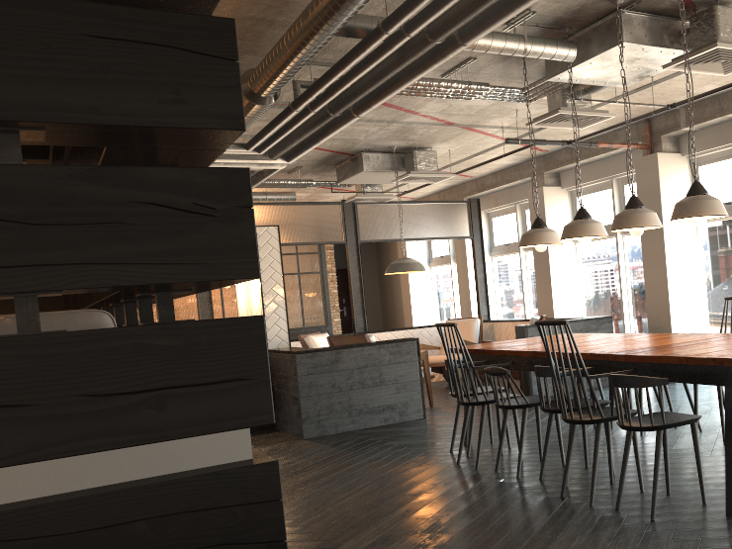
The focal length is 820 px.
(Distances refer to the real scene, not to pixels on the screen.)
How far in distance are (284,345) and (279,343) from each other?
0.05 metres

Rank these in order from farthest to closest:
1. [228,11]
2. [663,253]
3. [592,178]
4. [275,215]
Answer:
[275,215], [592,178], [663,253], [228,11]

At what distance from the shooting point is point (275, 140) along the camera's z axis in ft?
26.7

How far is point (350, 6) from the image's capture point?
4756 mm

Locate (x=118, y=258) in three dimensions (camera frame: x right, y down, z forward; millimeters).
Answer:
(-552, -34, 2312)

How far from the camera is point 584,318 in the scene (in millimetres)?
9552

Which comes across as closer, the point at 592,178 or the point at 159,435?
the point at 159,435

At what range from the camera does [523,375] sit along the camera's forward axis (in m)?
9.16

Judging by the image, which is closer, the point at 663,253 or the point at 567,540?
the point at 567,540

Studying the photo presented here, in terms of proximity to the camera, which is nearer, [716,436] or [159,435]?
[159,435]

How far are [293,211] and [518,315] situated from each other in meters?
3.81

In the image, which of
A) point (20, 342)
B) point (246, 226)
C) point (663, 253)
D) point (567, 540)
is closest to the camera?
point (20, 342)

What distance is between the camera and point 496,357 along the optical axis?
6256mm

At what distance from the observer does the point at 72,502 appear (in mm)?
2251

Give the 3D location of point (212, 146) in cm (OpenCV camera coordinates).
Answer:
(-40, -36, 264)

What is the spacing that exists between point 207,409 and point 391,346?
6312 mm

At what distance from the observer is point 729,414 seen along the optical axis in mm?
3740

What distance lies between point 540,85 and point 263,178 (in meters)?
4.18

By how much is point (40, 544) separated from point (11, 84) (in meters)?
1.04

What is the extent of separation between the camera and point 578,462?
5476 millimetres

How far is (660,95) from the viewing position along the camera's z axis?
808cm

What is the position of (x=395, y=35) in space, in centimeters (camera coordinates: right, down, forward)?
(18, -140, 513)

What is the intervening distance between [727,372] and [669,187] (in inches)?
226
